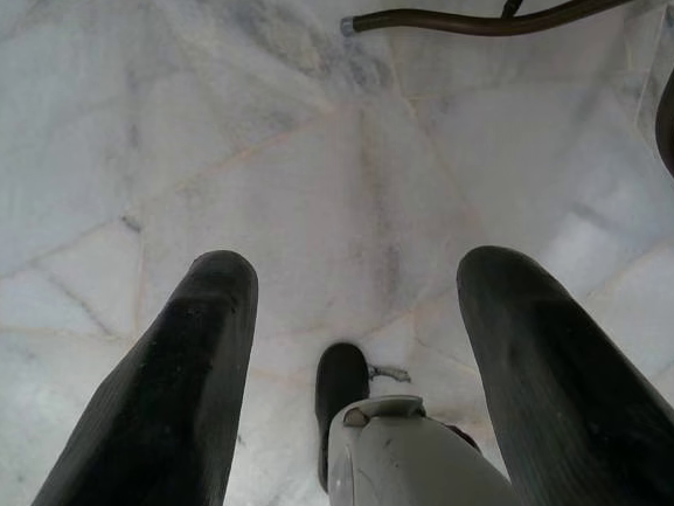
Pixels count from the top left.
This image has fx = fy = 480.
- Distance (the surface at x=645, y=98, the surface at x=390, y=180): 16.9 inches.
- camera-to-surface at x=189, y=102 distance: 27.2 inches.
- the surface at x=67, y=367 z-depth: 25.3 inches.
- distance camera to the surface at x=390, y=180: 27.4 inches.
